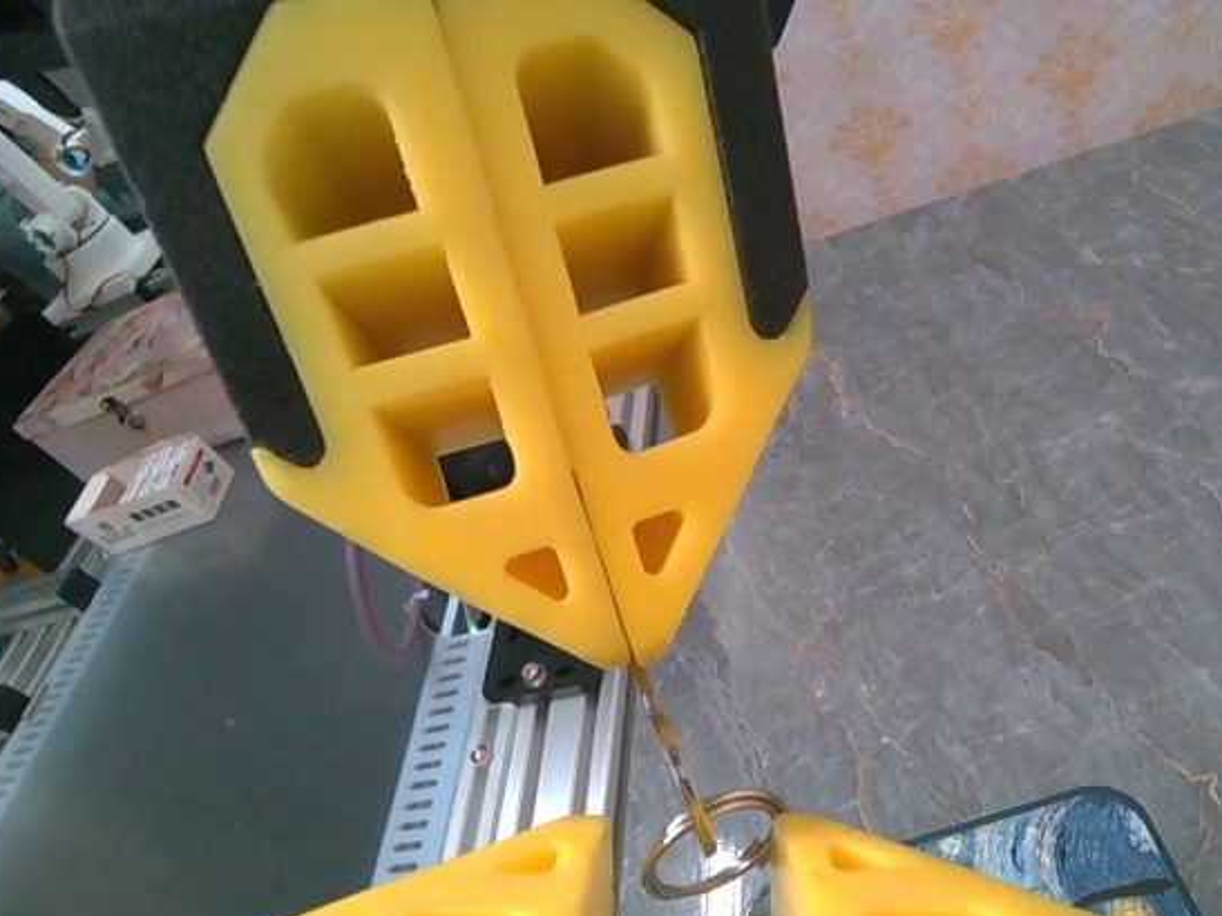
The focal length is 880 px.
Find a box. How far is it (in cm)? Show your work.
Pixel: (168, 490)
Opposite edges: (70, 527), (226, 465)
Span in pixels = √((226 − 70)² + (527 − 465)²) = 168 px
Actual span ≈ 13.5 cm
Depth = focal length × actual span / span in pixels = 880 × 13.5 / 168 = 70.7 cm
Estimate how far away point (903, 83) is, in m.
0.61
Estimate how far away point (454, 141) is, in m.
0.07
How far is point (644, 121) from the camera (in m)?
0.07
